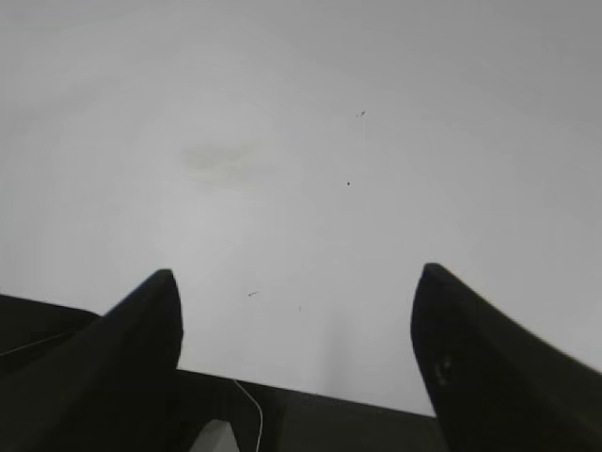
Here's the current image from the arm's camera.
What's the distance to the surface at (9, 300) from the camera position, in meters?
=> The surface at (9, 300) sits about 0.298 m away.
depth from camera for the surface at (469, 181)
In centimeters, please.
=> Its depth is about 30.6 cm.
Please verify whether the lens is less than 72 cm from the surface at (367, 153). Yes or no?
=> yes
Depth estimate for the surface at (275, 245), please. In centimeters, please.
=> 29.6 cm or so.
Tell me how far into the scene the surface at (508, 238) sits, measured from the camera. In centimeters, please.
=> Its depth is about 29.6 cm.
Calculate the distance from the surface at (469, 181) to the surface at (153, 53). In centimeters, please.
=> Looks like 23.8 cm.
